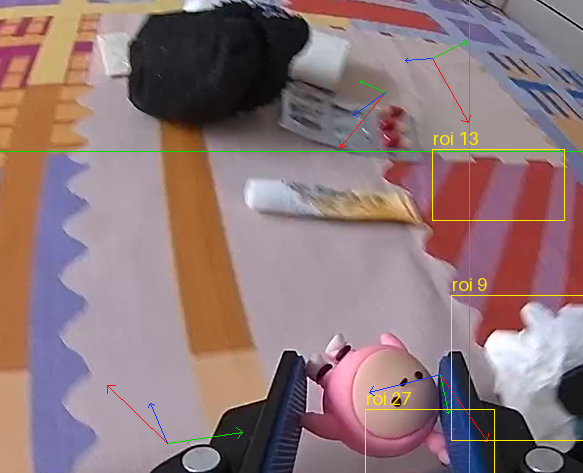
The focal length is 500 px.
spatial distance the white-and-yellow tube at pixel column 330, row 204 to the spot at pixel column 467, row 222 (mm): 81
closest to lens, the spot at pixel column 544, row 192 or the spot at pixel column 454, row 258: spot at pixel column 454, row 258
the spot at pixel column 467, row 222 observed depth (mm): 265
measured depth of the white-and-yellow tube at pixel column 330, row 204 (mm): 244
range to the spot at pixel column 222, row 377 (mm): 174
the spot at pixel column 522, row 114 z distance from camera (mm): 387
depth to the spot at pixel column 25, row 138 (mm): 239
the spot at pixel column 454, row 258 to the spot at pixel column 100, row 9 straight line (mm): 342
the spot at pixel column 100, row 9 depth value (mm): 363
